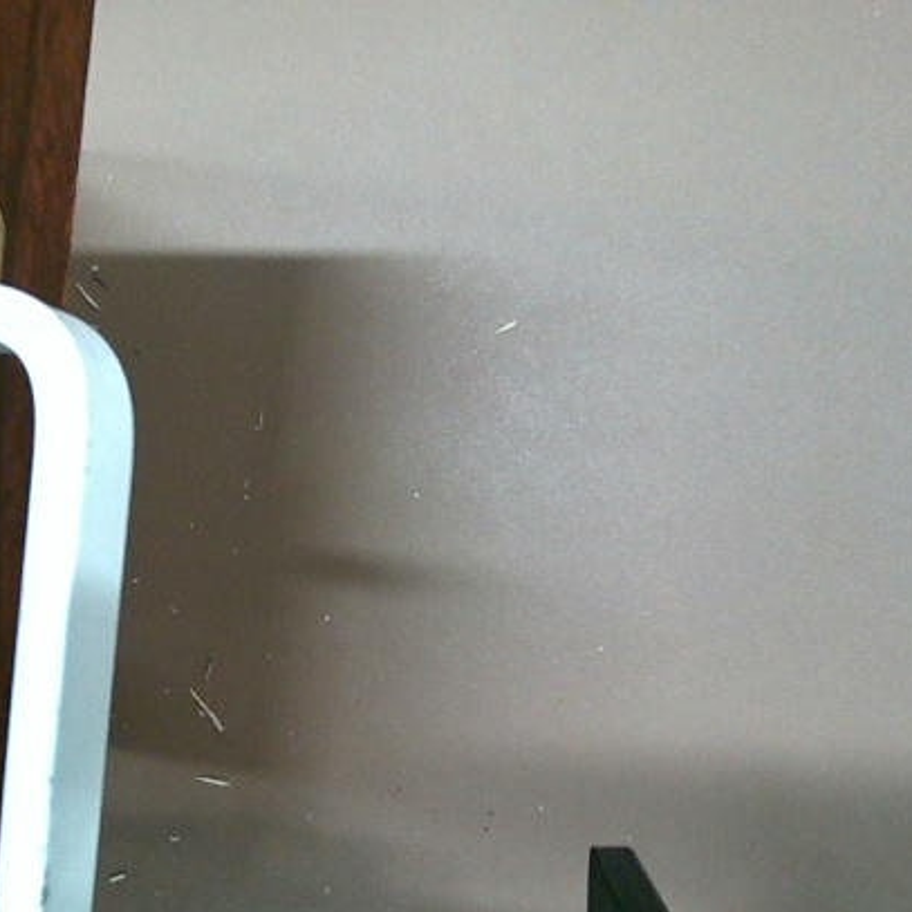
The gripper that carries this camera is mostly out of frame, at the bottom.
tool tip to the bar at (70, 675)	82 millimeters
